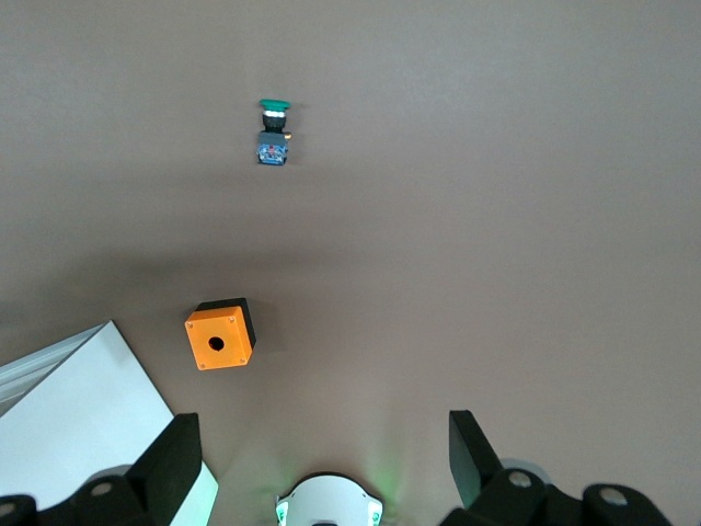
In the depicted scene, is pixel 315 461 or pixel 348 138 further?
pixel 315 461

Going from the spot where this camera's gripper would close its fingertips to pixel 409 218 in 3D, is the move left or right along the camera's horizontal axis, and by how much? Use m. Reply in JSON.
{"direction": "right", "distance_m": 0.089}

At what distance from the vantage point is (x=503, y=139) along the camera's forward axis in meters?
0.556

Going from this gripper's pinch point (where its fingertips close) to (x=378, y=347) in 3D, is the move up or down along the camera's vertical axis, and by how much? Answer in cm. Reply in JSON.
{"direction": "down", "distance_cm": 7.0}

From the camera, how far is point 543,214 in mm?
590

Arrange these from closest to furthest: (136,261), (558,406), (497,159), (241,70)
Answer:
1. (241,70)
2. (497,159)
3. (136,261)
4. (558,406)

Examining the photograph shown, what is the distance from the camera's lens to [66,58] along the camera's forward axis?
52.3cm

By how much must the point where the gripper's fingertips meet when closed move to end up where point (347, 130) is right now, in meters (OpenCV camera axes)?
(0.004, -0.234, 0.389)

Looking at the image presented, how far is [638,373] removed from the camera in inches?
26.59

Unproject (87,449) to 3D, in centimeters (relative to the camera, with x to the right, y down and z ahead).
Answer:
(-31.8, 22.1, 50.2)

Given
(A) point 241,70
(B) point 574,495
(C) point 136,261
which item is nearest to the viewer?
(A) point 241,70

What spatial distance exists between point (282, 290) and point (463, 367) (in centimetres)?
31.0

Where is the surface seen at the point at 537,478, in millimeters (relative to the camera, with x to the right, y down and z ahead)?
(46, 54, 105)

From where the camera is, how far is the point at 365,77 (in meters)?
0.531

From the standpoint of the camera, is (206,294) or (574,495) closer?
(206,294)

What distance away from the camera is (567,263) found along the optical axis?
2.015 feet

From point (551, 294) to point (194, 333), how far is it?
520 millimetres

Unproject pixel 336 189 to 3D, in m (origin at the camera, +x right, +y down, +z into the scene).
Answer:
(-0.022, -0.103, 0.578)

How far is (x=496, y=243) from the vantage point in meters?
0.604

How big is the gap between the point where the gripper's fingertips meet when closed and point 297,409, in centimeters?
56.9

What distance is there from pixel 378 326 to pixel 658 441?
535mm

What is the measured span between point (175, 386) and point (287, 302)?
0.787 feet

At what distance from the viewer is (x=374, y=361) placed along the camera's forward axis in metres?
0.667

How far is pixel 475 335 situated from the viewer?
0.653m

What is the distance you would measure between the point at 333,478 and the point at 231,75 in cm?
65.1

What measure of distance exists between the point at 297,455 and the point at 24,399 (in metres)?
0.422

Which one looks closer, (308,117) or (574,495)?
(308,117)
